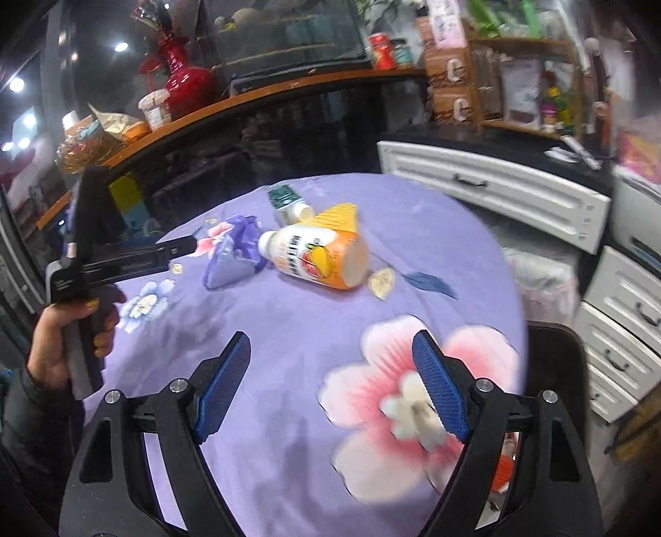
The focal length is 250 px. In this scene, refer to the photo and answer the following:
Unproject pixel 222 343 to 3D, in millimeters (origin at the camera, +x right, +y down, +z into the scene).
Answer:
(-115, 81, 244)

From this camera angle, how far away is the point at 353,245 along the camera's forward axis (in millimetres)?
244

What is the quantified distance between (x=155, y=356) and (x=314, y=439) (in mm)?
226

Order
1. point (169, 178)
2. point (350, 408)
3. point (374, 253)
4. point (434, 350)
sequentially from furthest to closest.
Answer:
point (169, 178) → point (374, 253) → point (350, 408) → point (434, 350)

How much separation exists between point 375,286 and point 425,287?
5.2 cm

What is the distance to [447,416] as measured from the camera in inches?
2.74

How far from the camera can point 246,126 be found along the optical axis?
6.819 feet

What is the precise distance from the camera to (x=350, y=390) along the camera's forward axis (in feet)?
0.585

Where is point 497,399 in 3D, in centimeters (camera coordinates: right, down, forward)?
(5.3, 4.3, 6.1)

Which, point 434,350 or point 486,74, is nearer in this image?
point 434,350

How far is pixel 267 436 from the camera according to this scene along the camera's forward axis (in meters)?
0.157

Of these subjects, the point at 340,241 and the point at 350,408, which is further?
the point at 340,241

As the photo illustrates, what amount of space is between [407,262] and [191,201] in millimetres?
1581

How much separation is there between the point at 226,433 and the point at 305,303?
15.5cm

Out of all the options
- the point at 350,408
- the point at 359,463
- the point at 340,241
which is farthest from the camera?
the point at 340,241

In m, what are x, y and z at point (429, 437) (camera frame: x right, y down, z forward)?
(0.066, 0.114, 0.133)

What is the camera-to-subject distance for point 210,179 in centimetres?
147.2

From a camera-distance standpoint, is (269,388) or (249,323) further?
(249,323)

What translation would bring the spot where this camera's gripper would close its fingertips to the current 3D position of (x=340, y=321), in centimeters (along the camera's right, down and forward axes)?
(0.8, 1.5, 10.7)

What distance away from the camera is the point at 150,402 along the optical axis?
61mm

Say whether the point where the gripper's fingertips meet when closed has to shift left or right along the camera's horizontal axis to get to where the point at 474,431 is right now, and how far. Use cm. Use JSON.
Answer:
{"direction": "right", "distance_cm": 3.9}

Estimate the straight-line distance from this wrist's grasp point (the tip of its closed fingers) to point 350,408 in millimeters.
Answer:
78

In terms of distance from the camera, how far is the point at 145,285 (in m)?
0.399

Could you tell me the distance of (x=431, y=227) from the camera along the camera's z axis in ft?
1.064

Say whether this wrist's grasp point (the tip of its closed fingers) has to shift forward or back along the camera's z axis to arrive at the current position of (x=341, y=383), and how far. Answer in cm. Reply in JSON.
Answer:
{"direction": "forward", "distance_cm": 5.6}

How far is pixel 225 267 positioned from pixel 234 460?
23.8cm

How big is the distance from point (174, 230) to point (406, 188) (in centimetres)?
59.6
